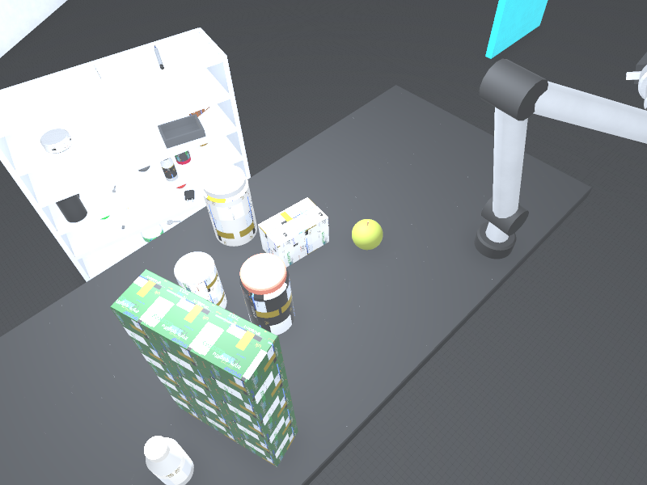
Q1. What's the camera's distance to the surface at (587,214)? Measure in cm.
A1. The surface at (587,214) sits about 207.1 cm away.

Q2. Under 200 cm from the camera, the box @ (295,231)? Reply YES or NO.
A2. YES

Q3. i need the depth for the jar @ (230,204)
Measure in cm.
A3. 89.7 cm from the camera.

